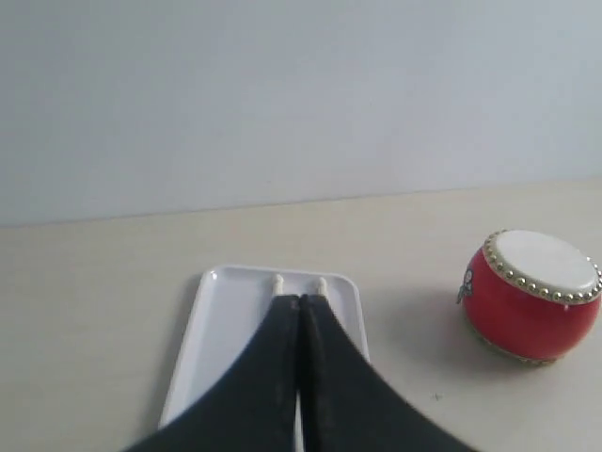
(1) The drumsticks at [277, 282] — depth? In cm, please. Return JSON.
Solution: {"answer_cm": 57.8}
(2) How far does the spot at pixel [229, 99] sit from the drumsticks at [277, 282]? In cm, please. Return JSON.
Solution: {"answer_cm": 24.8}
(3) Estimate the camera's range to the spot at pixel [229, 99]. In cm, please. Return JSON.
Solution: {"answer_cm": 61.6}
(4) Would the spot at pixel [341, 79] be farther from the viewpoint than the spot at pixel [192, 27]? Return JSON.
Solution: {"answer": true}
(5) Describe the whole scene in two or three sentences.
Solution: A light wooden-looking table stands against a plain pale grey-blue wall. A shallow white tray lies near the middle with two slim objects with pale tips in it, and a red drum with a white top and a studded rim sits to the right. The dark fingers of a gripper come up from the bottom and partly block the tray.
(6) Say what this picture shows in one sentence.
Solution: A dark gripper reaches over a pale tabletop that holds a white tray with two slim, pale-tipped objects in it and a small red drum.
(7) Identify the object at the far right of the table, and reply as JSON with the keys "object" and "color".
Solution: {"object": "drum", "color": "red with a white top"}
